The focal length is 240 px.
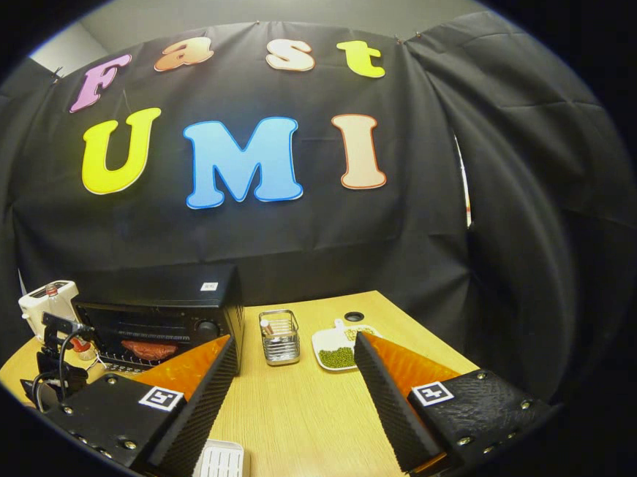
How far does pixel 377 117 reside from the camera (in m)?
0.680

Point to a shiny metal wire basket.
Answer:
(279, 337)

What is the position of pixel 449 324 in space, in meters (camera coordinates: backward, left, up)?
(-0.757, -0.521, -0.373)

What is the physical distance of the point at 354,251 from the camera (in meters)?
0.709

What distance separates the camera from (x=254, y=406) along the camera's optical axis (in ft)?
0.890

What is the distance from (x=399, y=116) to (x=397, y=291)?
69.4 cm

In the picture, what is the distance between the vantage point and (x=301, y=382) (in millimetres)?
340

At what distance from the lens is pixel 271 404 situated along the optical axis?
0.279 metres

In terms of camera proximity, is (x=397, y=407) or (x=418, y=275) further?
(x=418, y=275)

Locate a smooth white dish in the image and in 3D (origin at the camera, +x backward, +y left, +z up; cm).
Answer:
[336,349], at (-42.1, -4.2, -25.0)

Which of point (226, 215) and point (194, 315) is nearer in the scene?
point (194, 315)

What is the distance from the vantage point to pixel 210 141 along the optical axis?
56.5cm

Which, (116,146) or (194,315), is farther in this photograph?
(116,146)

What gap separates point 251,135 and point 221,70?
0.329 metres

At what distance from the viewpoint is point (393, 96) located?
0.683 m

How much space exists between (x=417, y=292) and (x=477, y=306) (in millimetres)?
273

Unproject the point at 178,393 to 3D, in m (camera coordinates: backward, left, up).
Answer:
(-0.061, 0.053, -0.071)

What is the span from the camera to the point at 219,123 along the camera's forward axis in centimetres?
56.4

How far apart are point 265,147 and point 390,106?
483 millimetres
